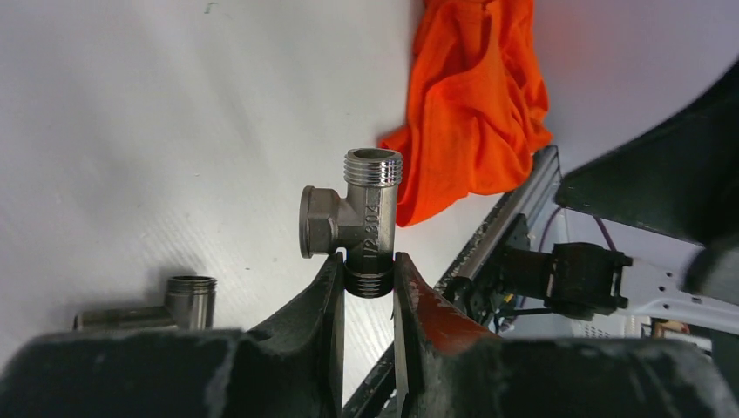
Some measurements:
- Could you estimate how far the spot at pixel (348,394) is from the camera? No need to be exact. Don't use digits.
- three hundred nineteen millimetres
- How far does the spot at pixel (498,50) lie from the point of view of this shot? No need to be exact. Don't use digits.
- three hundred eighty-two millimetres
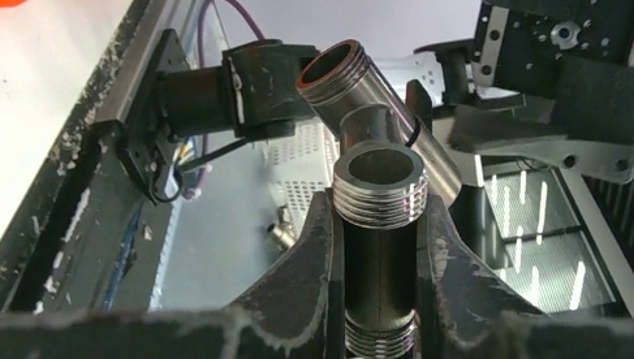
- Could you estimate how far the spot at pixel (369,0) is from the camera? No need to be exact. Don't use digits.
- eight hundred millimetres
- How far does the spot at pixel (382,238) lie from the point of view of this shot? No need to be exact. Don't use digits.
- one hundred ten millimetres
